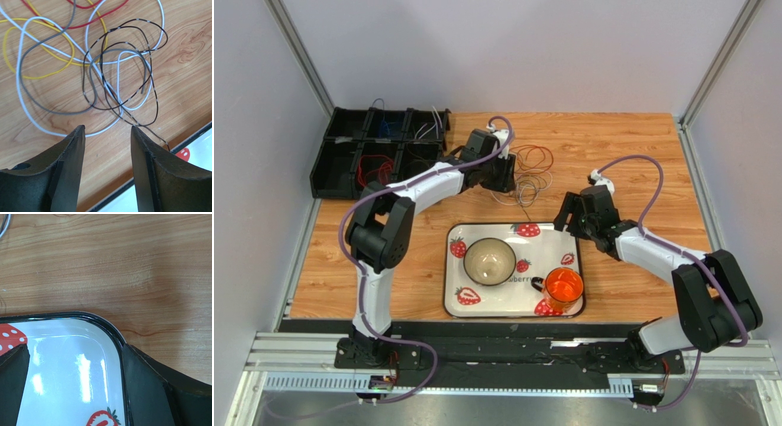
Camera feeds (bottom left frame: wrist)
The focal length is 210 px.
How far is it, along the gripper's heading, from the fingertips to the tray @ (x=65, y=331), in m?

0.033

